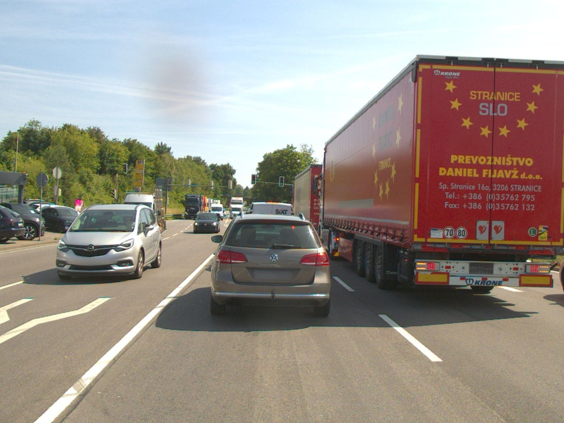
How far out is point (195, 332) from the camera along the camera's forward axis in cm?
787

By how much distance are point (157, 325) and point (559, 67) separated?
7.43 meters

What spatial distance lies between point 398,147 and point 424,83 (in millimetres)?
1415

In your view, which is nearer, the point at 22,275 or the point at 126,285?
the point at 126,285

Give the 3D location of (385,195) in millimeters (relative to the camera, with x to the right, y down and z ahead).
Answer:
(2084, -307, 12476)

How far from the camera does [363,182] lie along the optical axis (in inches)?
589

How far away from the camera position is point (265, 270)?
8390mm

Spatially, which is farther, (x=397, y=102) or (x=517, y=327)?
(x=397, y=102)

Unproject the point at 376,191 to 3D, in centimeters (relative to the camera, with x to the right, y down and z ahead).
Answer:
(203, -40, 1334)

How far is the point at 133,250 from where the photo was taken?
46.2ft

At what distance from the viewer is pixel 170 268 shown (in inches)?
658

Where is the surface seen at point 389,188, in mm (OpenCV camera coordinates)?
(2096, -427, 12165)

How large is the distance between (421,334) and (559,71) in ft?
16.8

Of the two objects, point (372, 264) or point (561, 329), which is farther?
point (372, 264)

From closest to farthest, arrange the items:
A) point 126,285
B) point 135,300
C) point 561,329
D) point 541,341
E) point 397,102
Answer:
point 541,341 → point 561,329 → point 135,300 → point 397,102 → point 126,285

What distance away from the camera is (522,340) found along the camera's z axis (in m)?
7.67

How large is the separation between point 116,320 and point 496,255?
275 inches

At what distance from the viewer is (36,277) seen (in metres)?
14.3

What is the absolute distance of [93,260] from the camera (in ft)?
45.3

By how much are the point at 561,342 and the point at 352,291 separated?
17.2 ft

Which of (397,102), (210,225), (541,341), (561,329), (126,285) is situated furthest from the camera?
(210,225)

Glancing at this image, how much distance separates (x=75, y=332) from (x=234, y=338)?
201cm

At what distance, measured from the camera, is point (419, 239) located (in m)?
10.1
